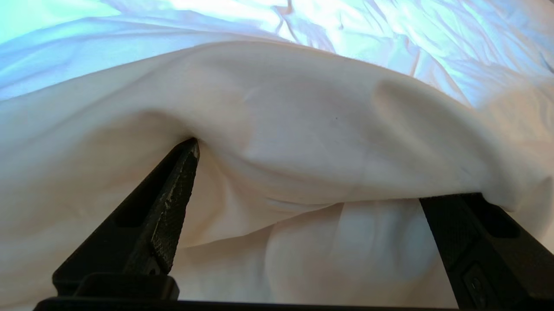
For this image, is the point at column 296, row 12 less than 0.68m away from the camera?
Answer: Yes
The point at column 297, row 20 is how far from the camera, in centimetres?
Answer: The point at column 297, row 20 sits about 49.9cm away.
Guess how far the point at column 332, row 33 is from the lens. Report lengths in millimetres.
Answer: Maybe 524mm.
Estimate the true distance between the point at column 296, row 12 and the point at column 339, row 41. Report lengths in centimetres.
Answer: Just about 10.2cm.
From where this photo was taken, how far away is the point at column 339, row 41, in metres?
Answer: Close to 0.511m.
